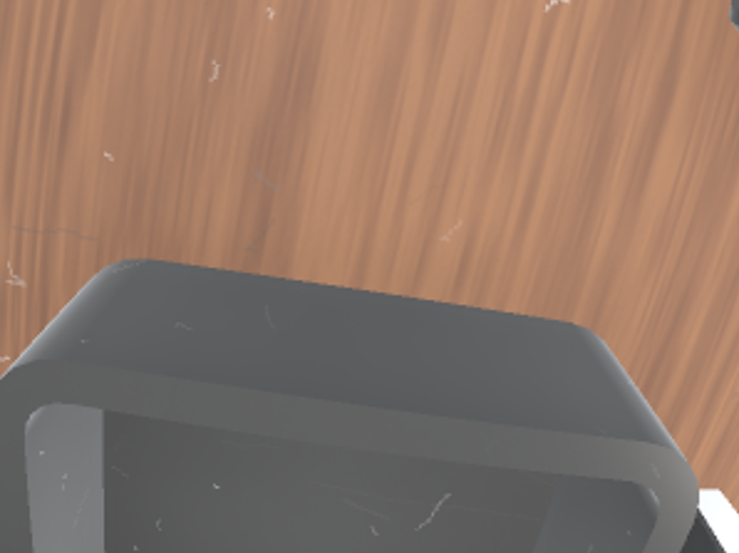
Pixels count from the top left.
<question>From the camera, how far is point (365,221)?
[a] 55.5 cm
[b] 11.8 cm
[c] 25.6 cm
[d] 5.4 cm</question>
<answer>b</answer>
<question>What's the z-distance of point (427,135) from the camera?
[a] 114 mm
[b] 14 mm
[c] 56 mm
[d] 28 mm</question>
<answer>a</answer>
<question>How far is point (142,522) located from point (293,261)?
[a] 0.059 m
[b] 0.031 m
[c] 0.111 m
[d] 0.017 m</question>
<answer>a</answer>
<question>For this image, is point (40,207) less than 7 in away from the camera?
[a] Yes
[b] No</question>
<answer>a</answer>
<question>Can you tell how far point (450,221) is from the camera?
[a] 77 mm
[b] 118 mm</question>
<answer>b</answer>
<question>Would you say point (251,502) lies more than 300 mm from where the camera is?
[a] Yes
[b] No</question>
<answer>b</answer>
